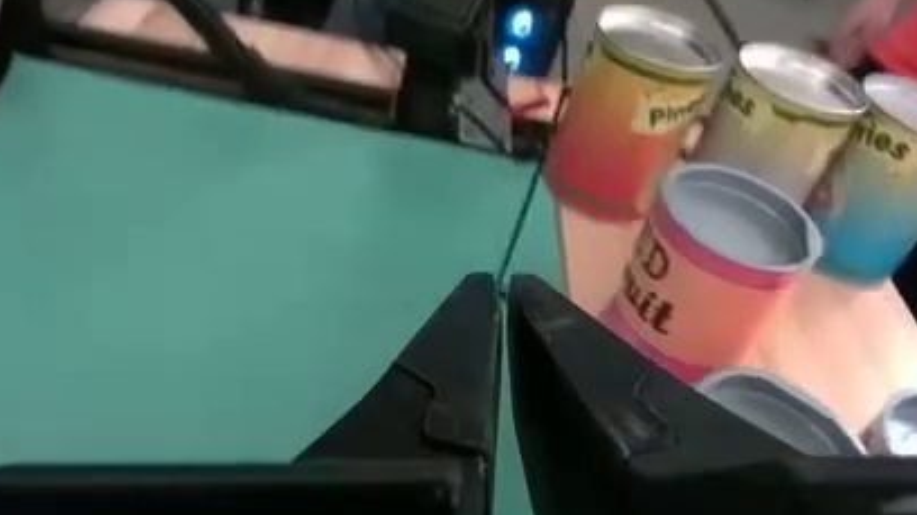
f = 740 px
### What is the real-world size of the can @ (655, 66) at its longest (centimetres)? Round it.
11 centimeters.

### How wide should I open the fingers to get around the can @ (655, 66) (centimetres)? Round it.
6 centimeters.

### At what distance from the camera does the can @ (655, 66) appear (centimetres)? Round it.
35 centimeters.

